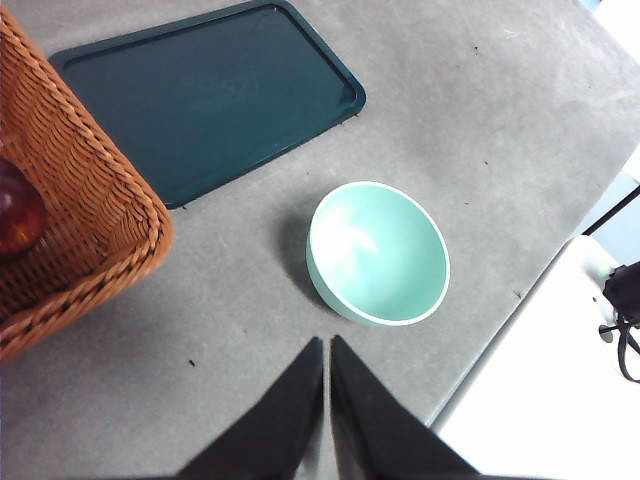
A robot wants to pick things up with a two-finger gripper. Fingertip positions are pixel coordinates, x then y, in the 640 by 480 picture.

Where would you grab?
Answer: [[319, 178], [368, 236]]

